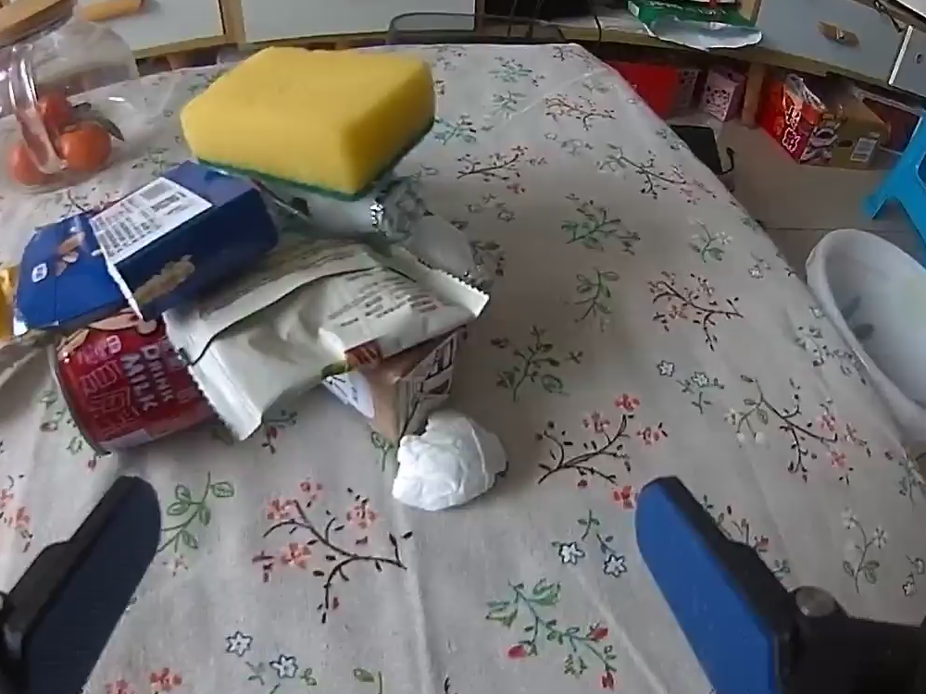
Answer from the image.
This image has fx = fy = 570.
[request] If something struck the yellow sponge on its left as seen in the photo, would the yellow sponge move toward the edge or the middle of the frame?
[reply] the middle
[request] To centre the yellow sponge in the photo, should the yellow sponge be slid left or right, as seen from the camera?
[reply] right
